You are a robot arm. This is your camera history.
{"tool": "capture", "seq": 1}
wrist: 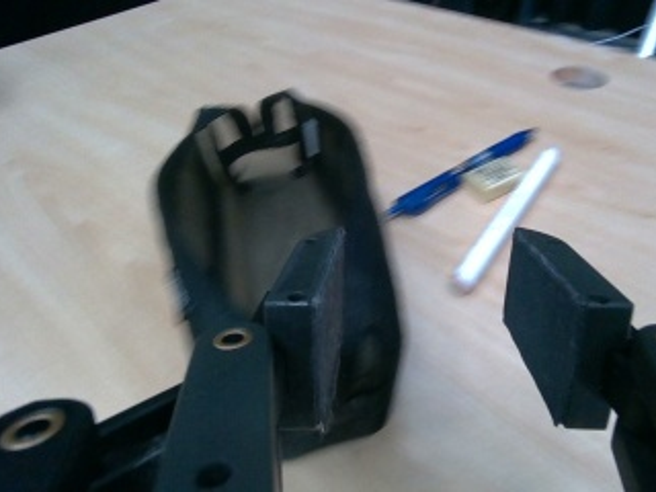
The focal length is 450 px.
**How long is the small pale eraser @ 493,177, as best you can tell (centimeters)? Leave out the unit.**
3.6

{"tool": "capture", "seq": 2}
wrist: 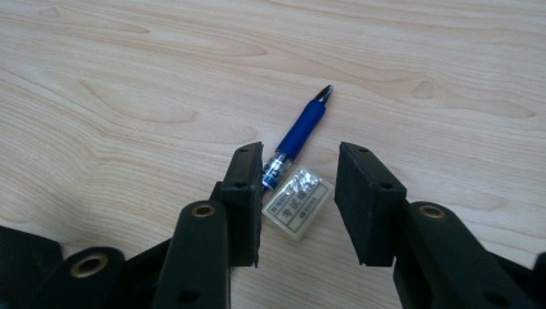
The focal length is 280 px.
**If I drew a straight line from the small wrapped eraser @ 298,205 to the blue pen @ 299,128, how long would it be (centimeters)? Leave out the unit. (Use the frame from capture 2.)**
4.5

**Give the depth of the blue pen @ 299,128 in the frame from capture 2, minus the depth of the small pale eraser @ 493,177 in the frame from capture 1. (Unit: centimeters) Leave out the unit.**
-13.6

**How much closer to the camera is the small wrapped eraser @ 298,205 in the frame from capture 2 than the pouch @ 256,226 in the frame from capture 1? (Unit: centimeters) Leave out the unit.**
14.3

